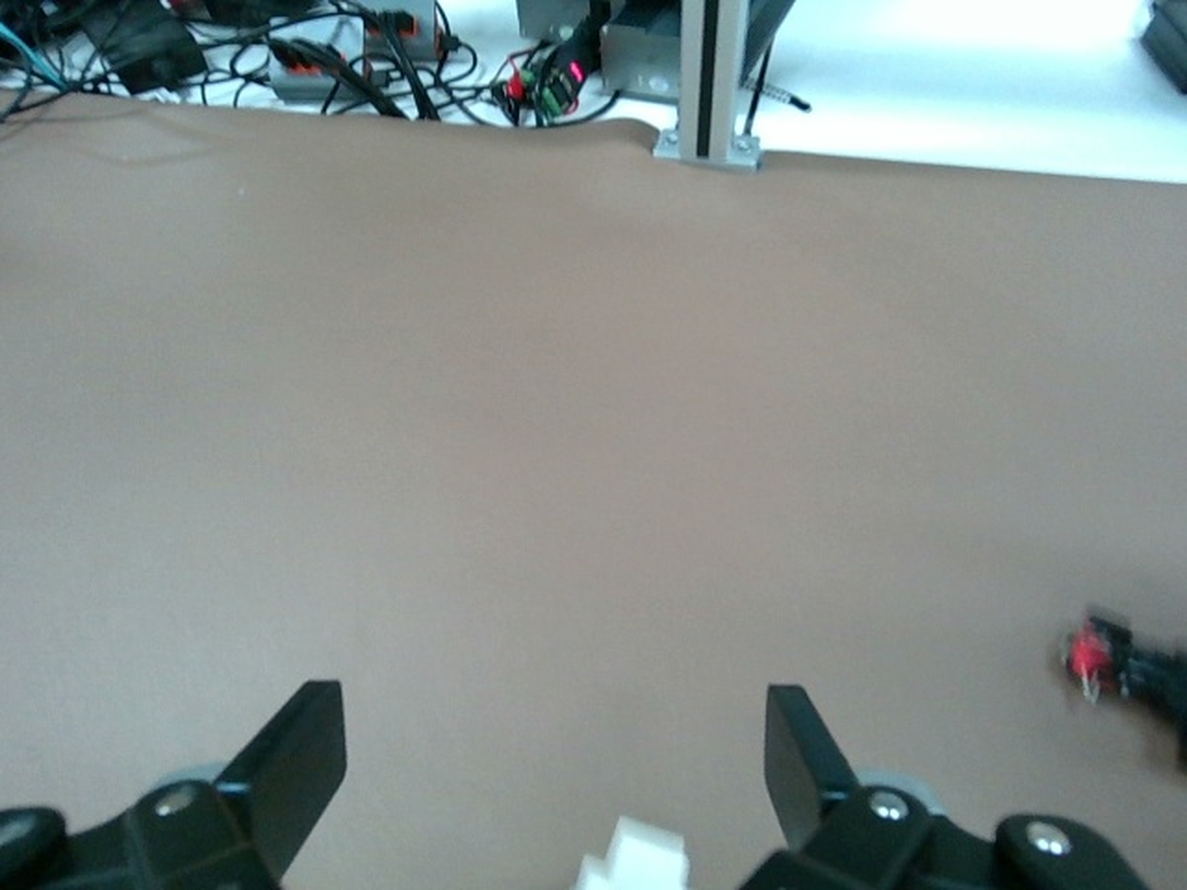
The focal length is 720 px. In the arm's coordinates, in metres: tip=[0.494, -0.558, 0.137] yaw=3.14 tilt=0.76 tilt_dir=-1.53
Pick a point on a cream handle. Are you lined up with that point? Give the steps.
Cream handle: at (629, 861)
Spot straight below the gripper: (592, 845)
Error right in the image: about 0.014 m
Error up in the image: about -0.009 m
Image right, in the arm's axes = (cos(yaw), sin(yaw)) = (cos(3.14), sin(3.14)) = (-1.000, 0.002)
Image up, in the arm's axes = (-sin(yaw), cos(yaw)) = (-0.002, -1.000)
Move = error right * image right + error up * image up = 0.014 * (-1.000, 0.002) + (-0.009) * (-0.002, -1.000) = (-0.014, 0.009) m
New position = tip + move = (0.494, -0.558) + (-0.014, 0.009) = (0.480, -0.549) m
Length of the move = sqrt((-0.014)^2 + 0.009^2) = 0.017 m
Lined up (within 0.02 m)? 0.017 < 0.02, so yes
